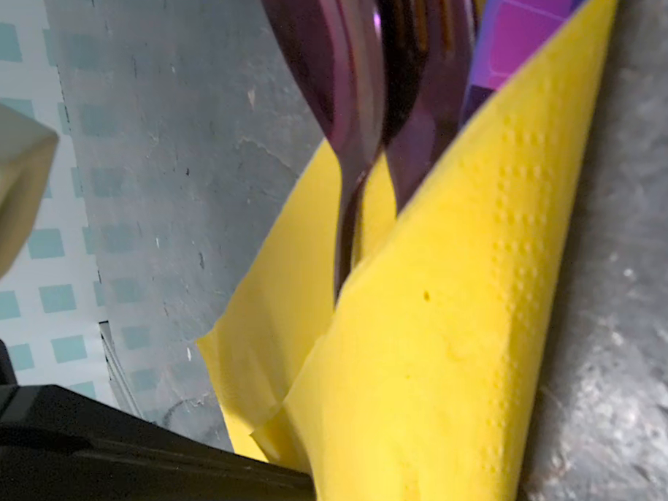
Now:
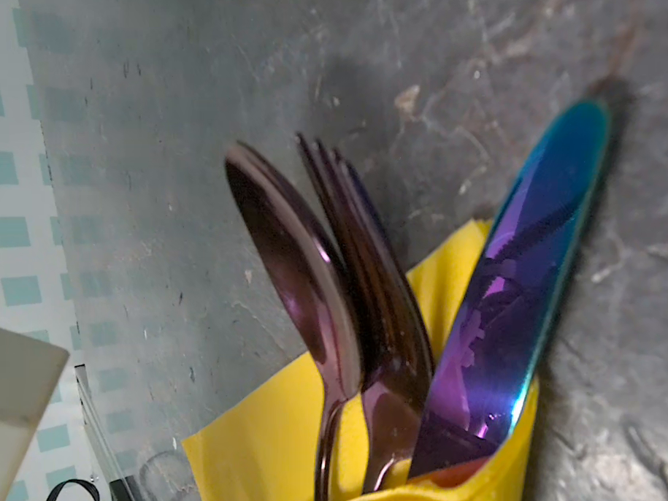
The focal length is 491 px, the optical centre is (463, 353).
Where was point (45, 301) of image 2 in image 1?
[68, 255]
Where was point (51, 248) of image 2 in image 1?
[73, 201]
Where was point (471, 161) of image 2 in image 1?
out of view
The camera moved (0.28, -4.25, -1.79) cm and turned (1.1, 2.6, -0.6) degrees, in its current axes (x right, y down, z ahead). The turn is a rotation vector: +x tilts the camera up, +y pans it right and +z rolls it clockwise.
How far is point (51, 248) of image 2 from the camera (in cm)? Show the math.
Match in image 1: (73, 201)
Lens distortion: small, but non-square pixels can throw off triangulation
Depth by eye ≈ 53.7 cm
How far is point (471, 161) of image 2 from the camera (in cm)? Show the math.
Match in image 1: out of view, so can't triangulate
Depth by eye ≈ 7.9 cm
